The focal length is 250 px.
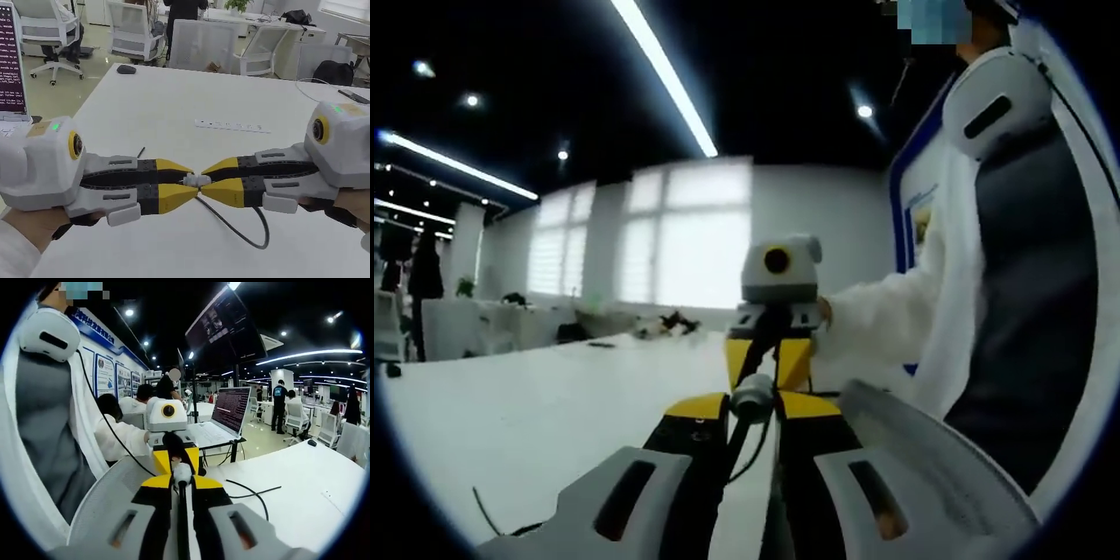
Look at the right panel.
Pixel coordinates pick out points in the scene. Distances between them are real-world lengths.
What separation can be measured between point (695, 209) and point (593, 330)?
1.800m

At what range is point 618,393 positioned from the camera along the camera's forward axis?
645 mm

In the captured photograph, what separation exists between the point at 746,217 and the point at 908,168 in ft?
5.963

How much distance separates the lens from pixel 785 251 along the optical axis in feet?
0.764

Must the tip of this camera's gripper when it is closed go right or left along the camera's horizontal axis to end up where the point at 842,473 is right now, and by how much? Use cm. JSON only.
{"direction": "right", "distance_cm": 2.1}

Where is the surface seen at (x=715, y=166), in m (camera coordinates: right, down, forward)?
(-0.422, -1.390, 2.707)

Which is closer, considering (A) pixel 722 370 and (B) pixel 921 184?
(A) pixel 722 370

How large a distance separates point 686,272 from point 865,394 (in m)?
2.545

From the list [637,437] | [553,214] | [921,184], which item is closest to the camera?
[637,437]

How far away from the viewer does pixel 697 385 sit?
820 mm

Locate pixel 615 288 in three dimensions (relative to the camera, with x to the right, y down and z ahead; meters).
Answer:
(-1.650, 0.076, 2.718)

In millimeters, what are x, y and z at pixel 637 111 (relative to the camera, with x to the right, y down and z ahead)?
(-1245, -1898, 2047)

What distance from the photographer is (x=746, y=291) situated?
24.6 cm

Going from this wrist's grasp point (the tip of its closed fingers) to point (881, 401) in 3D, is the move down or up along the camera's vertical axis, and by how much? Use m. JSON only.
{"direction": "down", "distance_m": 0.077}

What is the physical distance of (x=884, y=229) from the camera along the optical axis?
2.419m

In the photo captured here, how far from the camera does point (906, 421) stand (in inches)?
7.09

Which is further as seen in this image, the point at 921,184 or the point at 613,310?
the point at 613,310

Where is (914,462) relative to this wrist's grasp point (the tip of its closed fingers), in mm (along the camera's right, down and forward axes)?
(147, 106, 26)

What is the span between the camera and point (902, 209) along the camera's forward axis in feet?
6.986

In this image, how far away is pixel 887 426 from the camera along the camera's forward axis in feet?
0.664

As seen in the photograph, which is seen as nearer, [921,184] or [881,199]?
[921,184]

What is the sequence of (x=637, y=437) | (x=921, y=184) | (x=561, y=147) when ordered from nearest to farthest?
(x=637, y=437), (x=921, y=184), (x=561, y=147)

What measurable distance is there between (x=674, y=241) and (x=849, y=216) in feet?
6.464

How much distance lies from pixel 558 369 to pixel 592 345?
49.3 cm

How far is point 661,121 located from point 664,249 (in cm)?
154.4

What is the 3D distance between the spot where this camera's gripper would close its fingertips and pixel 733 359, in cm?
4.7

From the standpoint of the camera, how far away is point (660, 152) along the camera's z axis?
278.4cm
